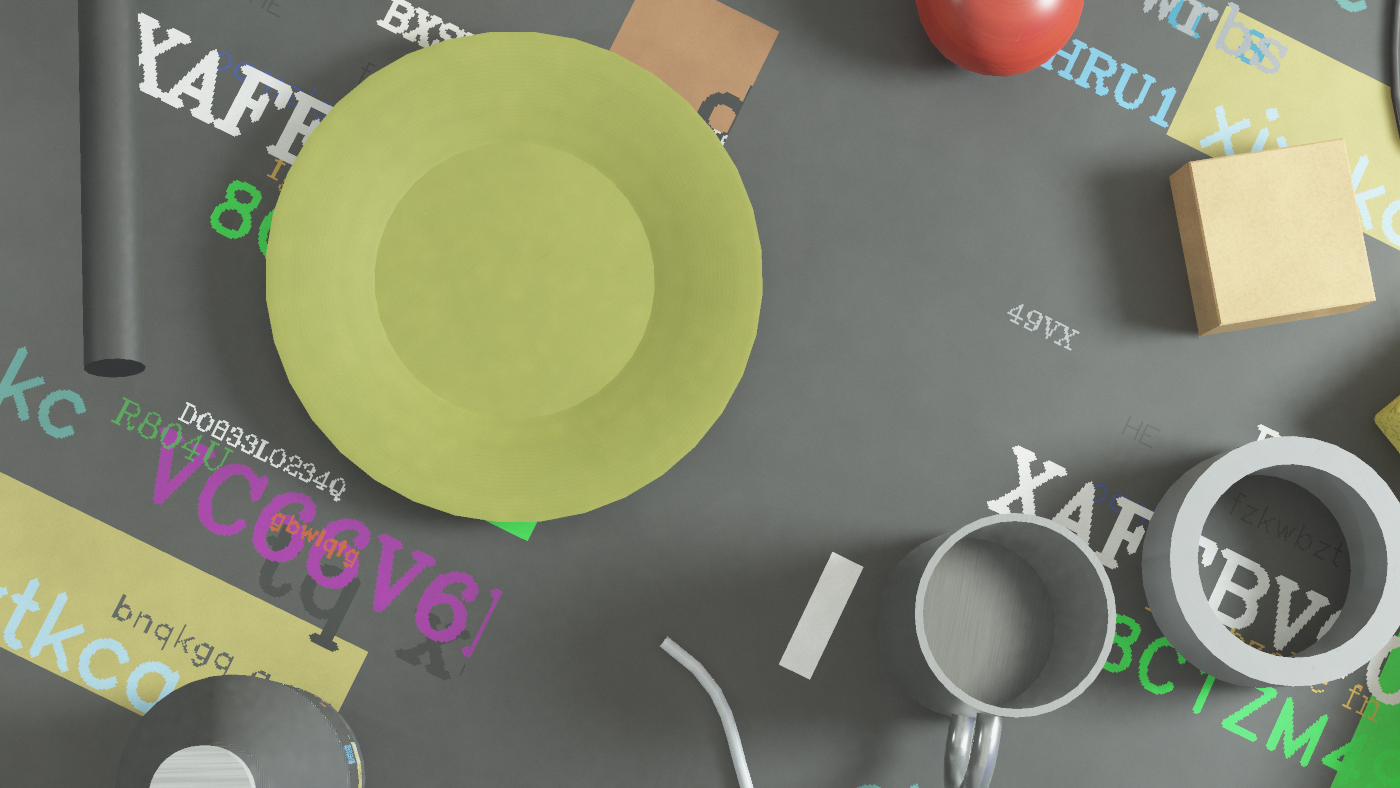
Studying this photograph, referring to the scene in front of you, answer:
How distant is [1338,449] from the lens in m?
1.147

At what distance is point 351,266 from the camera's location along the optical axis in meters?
1.164

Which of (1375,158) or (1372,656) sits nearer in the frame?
(1372,656)

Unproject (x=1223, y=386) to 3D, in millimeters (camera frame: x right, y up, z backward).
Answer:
(215, 3, -1195)

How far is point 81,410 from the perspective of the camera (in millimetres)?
1156

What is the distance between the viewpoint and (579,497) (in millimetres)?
1152

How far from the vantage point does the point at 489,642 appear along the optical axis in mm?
1159

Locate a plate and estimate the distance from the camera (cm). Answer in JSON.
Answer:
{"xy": [514, 276], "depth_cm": 117.2}

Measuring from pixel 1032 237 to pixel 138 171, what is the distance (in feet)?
1.204

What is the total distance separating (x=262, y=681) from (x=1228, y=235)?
1.447ft

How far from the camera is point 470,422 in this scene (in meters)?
1.162

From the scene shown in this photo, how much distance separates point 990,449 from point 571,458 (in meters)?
0.171

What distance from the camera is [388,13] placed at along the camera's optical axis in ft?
3.887

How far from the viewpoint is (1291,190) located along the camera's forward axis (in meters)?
1.172

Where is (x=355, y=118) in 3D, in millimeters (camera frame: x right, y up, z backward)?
(-138, 110, -1163)

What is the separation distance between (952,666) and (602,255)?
0.217 m
